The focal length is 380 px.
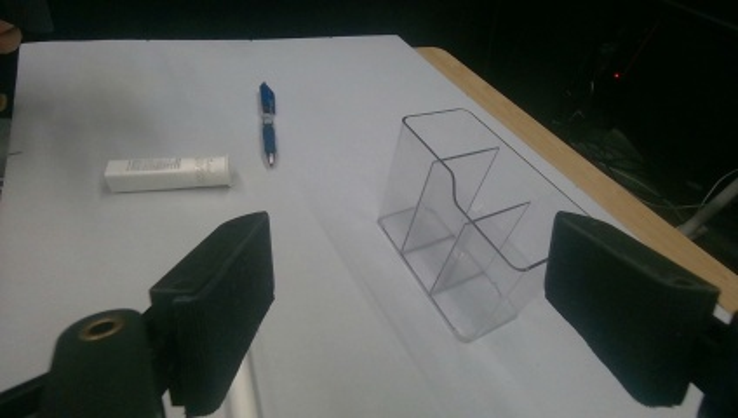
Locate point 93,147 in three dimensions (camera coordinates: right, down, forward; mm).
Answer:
(-241, -54, 328)

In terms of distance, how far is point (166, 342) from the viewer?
0.06m

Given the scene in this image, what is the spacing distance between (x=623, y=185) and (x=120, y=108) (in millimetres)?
1984

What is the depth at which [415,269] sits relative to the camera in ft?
0.95

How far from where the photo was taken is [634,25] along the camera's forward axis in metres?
1.69

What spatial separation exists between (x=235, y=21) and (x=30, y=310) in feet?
1.67

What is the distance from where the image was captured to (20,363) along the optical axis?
0.667ft

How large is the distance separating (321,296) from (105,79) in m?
0.35

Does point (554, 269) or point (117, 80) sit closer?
point (554, 269)

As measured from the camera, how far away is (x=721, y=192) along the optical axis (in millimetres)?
1327

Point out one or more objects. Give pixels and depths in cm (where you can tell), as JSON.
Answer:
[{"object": "blue pen", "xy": [268, 117], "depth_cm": 39.2}, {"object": "white tube", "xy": [169, 173], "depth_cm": 29.7}, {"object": "clear plastic organizer", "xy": [470, 218]}]

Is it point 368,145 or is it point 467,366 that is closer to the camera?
point 467,366

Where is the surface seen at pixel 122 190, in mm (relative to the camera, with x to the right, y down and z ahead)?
(-194, -14, 297)

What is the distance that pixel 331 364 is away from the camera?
0.23m

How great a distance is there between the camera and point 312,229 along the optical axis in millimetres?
308

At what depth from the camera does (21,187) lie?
0.935ft

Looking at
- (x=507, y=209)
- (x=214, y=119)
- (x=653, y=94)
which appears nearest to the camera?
(x=507, y=209)

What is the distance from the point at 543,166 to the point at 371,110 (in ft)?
0.70
